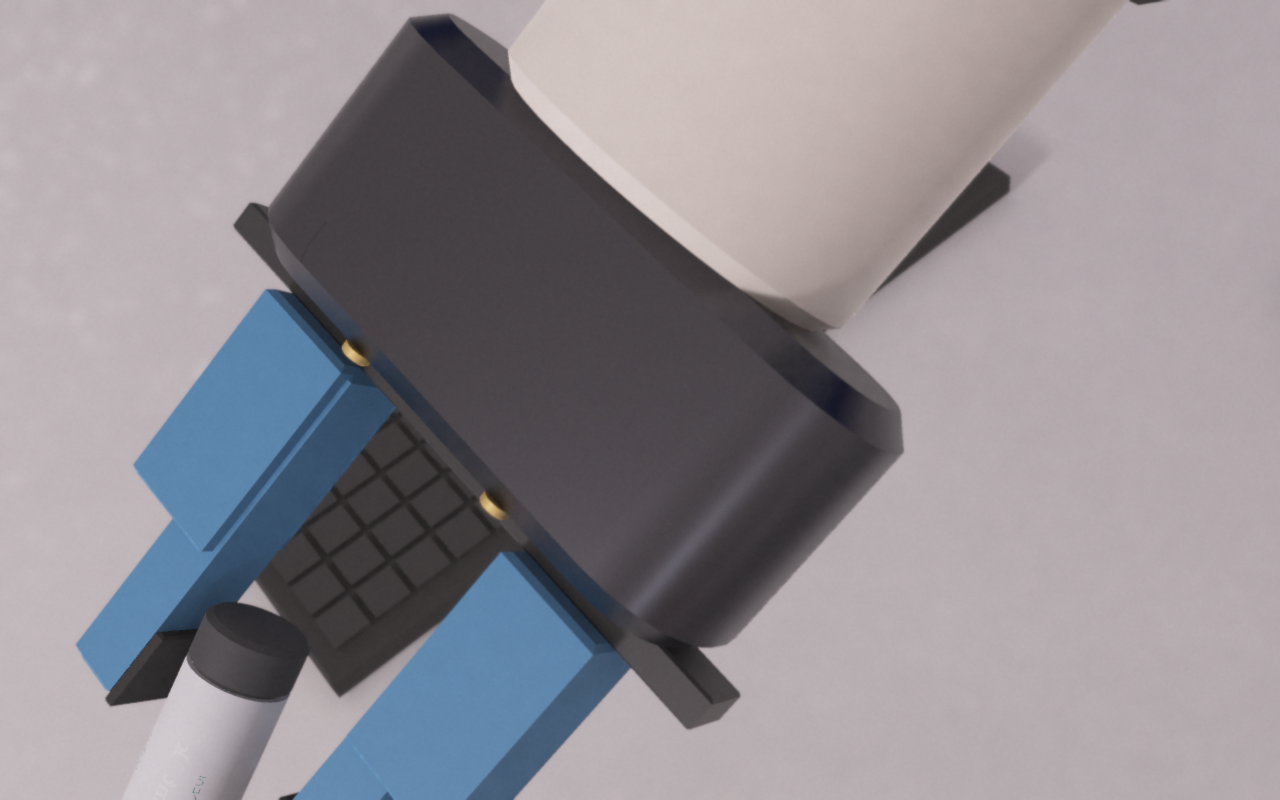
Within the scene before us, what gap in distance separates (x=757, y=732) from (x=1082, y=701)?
0.374ft

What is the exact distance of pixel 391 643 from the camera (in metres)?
0.545

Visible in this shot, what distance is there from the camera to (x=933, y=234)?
61.7 cm

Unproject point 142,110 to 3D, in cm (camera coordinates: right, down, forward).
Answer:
(-26.7, -15.5, 77.0)

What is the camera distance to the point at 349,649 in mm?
543

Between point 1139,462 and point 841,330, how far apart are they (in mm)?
133

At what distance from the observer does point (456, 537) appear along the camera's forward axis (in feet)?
1.840

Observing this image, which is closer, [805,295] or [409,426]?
[805,295]

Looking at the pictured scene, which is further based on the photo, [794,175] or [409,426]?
[409,426]

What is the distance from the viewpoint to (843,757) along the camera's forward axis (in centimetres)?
50.3

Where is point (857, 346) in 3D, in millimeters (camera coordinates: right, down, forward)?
(92, -23, 604)

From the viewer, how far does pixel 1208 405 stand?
56.0cm

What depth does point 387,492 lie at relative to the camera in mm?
579

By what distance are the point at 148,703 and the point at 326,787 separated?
1.210 ft

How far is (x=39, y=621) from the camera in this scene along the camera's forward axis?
23.25 inches

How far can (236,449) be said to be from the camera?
9.23 inches

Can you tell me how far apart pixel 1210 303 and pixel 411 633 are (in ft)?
1.143

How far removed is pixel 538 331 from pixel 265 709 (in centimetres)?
8.6

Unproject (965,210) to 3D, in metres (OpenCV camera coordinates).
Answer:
(0.141, -0.082, 0.622)

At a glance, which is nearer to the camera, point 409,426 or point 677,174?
point 677,174

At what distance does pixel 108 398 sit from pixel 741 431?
53.2 cm
